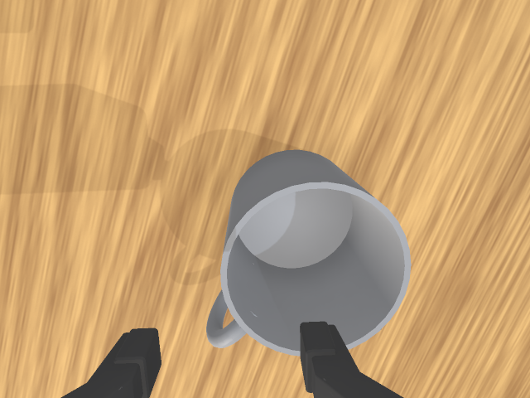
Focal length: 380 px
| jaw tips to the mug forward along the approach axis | 0.162 meters. |
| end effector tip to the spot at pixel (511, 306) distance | 0.285 meters. |
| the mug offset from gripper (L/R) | Right by 0.045 meters. |
